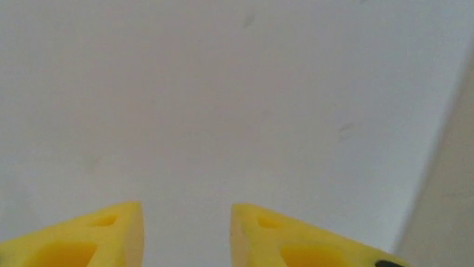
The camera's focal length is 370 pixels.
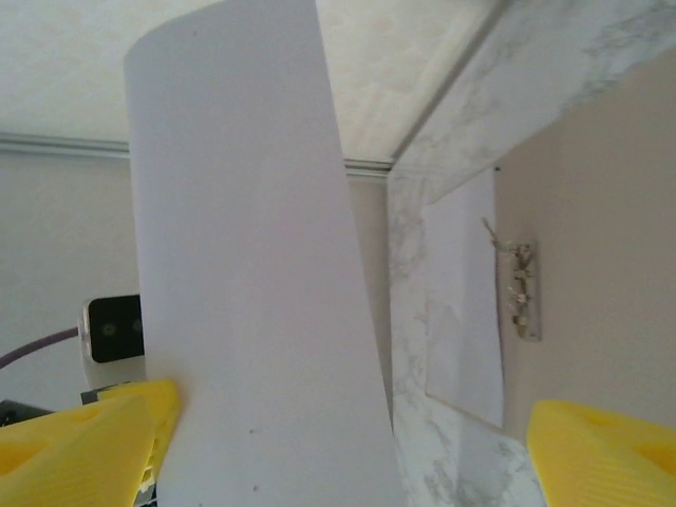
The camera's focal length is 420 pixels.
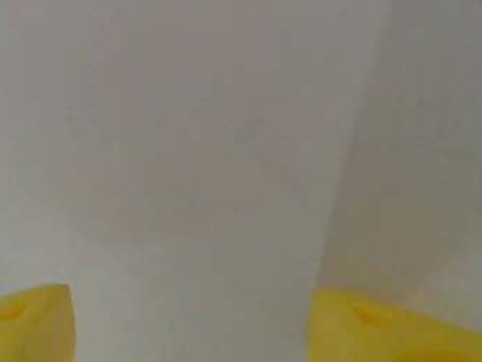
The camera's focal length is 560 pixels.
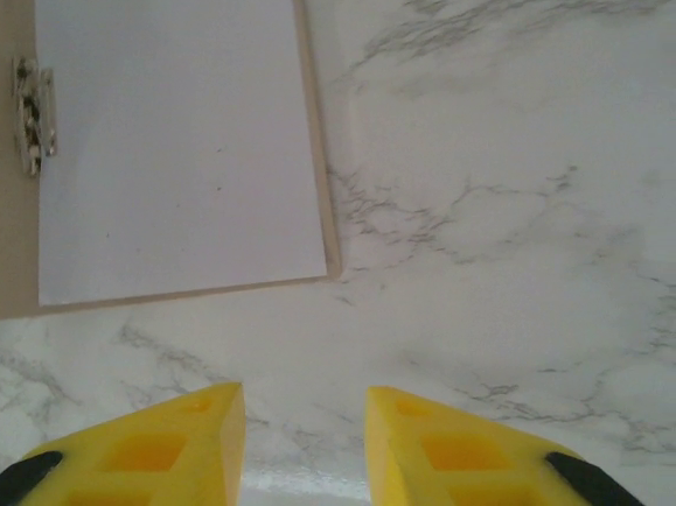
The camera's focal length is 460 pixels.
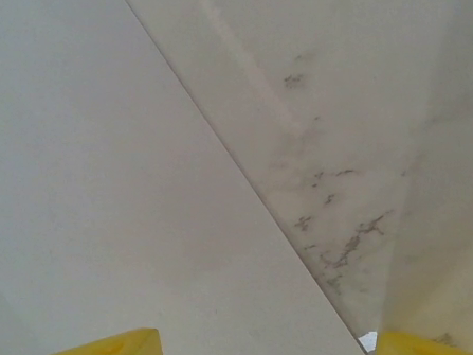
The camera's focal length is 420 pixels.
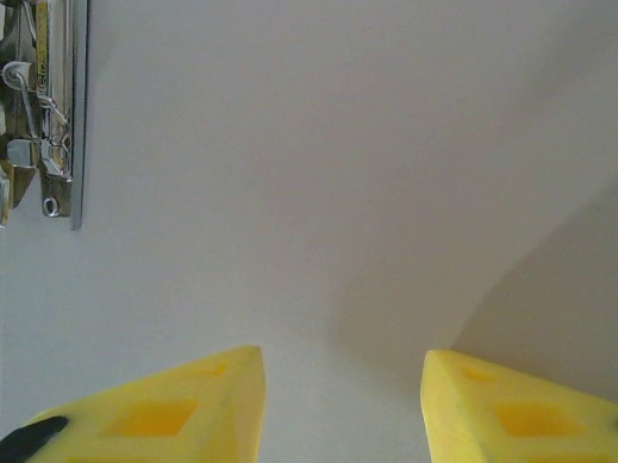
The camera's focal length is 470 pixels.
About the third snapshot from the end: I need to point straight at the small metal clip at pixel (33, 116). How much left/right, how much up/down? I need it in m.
0.215 metres left; 0.004 metres up.
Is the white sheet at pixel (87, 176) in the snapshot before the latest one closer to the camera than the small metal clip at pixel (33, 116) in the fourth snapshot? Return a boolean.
True
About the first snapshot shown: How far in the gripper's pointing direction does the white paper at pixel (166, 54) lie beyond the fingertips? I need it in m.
0.037 metres.
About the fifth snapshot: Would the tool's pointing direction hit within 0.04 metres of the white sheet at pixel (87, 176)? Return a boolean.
False
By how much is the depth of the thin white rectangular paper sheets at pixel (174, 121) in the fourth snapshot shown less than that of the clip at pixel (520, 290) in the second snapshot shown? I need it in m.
0.103 metres.
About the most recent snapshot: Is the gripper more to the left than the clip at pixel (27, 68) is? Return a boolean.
False
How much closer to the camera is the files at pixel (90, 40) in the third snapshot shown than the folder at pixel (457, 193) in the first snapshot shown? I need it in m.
0.022 metres.
